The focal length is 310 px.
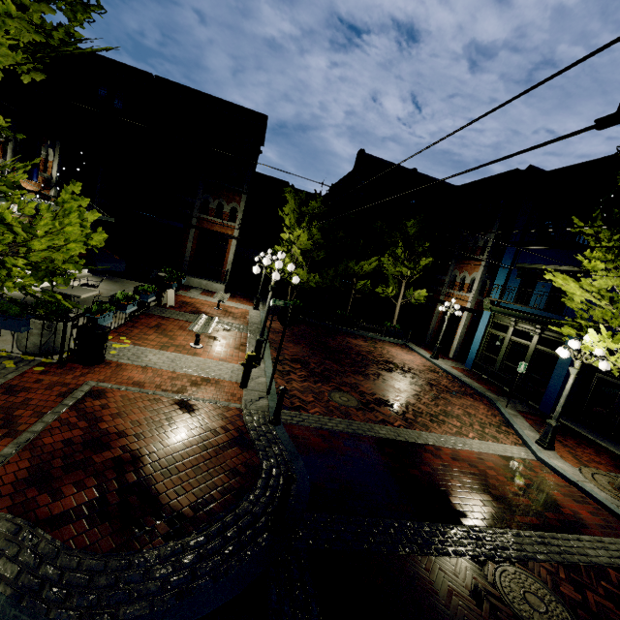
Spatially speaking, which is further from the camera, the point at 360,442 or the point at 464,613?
the point at 360,442

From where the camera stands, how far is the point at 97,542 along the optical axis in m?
3.63

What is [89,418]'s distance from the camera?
5500mm

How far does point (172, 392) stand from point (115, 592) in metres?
4.19

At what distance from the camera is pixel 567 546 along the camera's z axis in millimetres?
5672

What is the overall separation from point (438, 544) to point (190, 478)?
4.08 metres

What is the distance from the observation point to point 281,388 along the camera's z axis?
22.1 ft

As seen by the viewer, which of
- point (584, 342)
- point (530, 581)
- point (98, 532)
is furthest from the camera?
point (584, 342)

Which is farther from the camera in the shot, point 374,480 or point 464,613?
point 374,480

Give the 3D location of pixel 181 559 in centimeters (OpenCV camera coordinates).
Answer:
(-152, 295, 367)

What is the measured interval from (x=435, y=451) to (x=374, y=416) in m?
1.80

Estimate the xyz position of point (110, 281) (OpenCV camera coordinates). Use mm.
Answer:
(-10285, -1476, 16016)

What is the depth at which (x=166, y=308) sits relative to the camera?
45.4 feet

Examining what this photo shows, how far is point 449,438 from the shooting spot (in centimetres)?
877

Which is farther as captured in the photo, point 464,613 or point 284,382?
point 284,382

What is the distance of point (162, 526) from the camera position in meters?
4.02

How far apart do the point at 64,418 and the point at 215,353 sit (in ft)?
16.3

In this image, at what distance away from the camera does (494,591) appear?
439cm

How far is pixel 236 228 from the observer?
853 inches

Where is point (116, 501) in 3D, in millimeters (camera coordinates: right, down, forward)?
(-2594, 2568, 4160)

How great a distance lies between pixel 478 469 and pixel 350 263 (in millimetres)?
14025

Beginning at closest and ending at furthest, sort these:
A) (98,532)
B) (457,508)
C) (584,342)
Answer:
(98,532), (457,508), (584,342)

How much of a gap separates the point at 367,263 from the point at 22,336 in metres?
16.8
